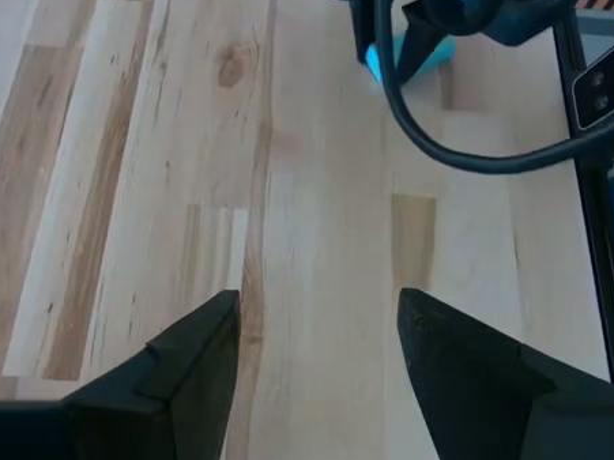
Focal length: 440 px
If I drew a straight line from the surface at 219,251 to the surface at 576,170, how long would it be? -> 25.8 centimeters
the camera and the surface at 387,290 less than 50 centimeters apart? -> Yes
Give me the depth of the surface at 12,37. -> 31.7 centimeters
